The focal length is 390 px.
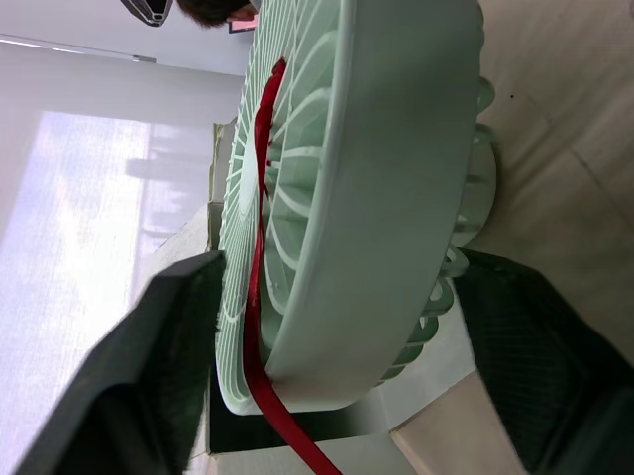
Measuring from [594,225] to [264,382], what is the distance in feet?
0.29

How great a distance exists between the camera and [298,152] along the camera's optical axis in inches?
2.73

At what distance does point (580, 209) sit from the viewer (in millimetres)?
99

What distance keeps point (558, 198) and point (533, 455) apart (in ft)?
0.22

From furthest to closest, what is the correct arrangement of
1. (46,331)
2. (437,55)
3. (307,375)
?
(46,331) > (307,375) > (437,55)

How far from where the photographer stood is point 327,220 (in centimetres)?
6.1

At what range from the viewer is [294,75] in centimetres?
8.3

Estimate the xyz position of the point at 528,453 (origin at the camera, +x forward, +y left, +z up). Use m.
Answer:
(0.071, -0.039, -0.041)

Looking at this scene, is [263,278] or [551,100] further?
[551,100]

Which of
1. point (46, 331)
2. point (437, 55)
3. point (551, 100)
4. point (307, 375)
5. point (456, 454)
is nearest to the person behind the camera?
point (437, 55)

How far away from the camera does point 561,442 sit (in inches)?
2.55

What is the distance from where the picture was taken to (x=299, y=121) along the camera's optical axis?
0.07 m

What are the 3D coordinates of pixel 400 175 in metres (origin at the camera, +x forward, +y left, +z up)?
(0.061, -0.013, 0.009)

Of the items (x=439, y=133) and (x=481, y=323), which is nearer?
(x=439, y=133)

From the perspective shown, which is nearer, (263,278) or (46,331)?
(263,278)

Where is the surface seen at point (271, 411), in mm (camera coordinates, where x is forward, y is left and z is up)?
(77, 9, -36)

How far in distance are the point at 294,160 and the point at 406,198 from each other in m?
0.02

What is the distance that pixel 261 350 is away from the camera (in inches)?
3.16

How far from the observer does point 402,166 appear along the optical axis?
61mm

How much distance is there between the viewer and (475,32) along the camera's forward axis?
0.06m

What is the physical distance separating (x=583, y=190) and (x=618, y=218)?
12 millimetres

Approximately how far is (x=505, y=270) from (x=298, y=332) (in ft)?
0.16
